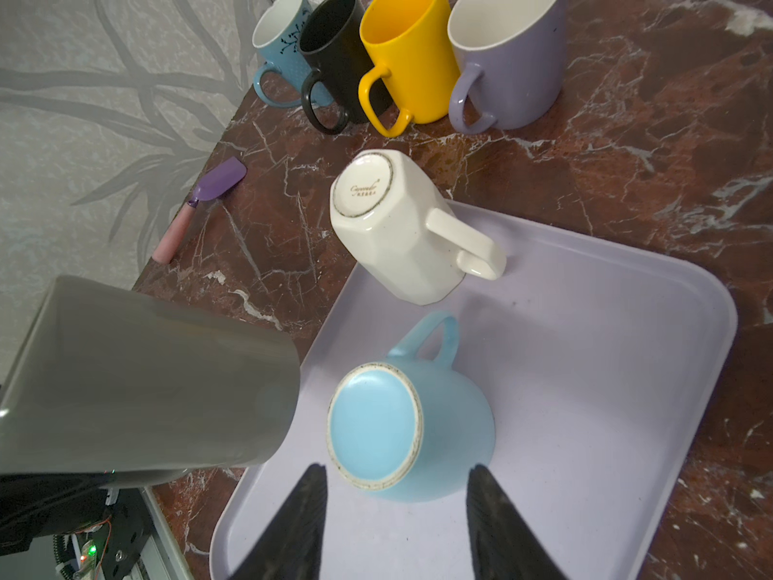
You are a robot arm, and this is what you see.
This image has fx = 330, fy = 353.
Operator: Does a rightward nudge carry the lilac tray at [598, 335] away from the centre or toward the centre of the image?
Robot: away from the centre
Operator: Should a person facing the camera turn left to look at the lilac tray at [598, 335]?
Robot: yes
